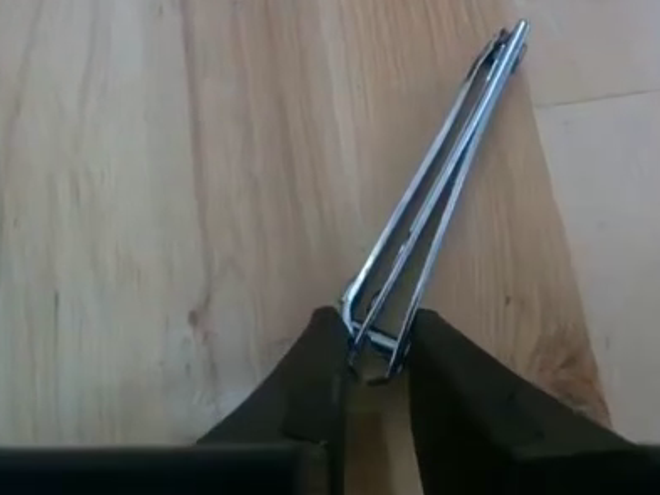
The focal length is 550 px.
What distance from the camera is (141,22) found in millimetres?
113

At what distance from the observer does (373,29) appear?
111 millimetres

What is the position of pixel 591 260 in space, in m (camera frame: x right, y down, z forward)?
(0.048, 0.002, 0.099)

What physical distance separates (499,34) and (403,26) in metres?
0.019

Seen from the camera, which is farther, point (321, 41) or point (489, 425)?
point (321, 41)

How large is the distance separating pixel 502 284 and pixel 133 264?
6.9 centimetres

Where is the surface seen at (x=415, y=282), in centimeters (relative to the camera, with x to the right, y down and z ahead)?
(1.6, 0.7, 10.1)

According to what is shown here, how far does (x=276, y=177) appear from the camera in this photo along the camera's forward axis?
10.5 cm

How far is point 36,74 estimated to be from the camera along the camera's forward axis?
111 millimetres

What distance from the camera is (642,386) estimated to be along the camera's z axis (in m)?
0.094

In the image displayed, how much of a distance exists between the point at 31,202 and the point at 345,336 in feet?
0.218

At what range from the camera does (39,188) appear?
106 mm

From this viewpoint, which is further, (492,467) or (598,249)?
(598,249)

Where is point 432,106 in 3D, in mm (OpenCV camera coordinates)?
(20, -28, 106)

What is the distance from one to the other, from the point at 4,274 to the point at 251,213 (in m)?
0.048

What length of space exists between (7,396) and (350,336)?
2.47 inches

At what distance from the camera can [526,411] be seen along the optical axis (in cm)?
6.6

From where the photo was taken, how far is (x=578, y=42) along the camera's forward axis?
10.8 centimetres

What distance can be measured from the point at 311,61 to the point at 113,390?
0.241 ft

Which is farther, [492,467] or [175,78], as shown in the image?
[175,78]

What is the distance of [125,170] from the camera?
0.106 m
